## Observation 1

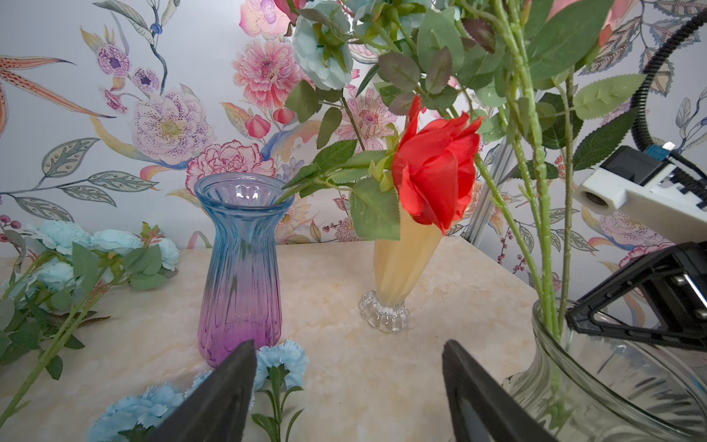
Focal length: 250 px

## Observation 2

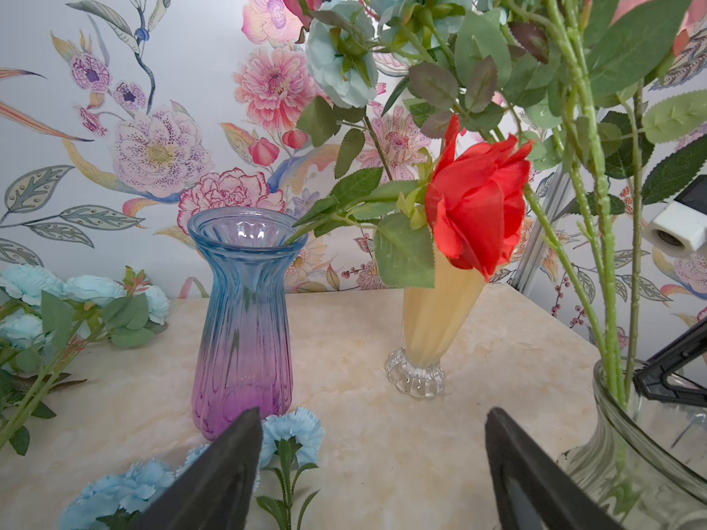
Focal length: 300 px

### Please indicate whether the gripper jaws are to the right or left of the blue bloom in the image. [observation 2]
Right.

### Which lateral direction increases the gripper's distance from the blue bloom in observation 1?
Right.

